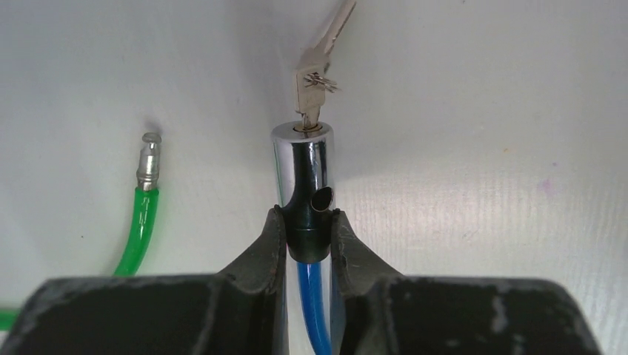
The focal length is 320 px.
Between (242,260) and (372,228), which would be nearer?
(242,260)

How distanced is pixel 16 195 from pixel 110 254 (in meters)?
0.069

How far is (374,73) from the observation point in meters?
0.144

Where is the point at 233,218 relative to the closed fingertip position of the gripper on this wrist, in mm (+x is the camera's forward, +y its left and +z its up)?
(38, 47, -6)

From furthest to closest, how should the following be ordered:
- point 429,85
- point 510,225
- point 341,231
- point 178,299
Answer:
1. point 510,225
2. point 429,85
3. point 341,231
4. point 178,299

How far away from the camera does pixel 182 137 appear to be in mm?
171

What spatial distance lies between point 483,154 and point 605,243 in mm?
81

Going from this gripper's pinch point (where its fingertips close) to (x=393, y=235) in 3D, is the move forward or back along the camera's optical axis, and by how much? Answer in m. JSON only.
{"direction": "forward", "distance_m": 0.026}

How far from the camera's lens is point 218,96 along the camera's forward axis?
159mm

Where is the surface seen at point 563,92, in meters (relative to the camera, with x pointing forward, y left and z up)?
(0.135, -0.107, 0.037)

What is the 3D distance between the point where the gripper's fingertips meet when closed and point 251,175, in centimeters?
4.6

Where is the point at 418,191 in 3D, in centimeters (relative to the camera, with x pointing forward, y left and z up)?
(16.3, -5.3, -0.7)

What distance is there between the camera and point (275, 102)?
0.156 meters

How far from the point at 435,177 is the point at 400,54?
0.203 feet

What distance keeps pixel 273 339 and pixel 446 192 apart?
0.126 metres

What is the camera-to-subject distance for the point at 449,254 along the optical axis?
175mm

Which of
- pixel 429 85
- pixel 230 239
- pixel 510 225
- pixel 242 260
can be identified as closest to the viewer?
pixel 242 260

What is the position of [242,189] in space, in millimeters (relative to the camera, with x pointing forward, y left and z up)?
(178, 41, -6)

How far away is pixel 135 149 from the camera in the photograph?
0.584ft

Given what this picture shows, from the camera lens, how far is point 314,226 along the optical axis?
0.128m

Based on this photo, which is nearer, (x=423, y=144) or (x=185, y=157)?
(x=423, y=144)

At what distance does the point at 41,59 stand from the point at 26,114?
0.036 m

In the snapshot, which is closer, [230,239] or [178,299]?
[178,299]

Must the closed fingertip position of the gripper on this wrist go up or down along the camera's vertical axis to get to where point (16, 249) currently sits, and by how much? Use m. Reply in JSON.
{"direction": "down", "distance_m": 0.033}

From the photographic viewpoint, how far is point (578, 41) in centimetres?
12.7

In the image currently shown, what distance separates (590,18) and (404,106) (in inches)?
3.01

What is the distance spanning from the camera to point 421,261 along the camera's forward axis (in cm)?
18.0
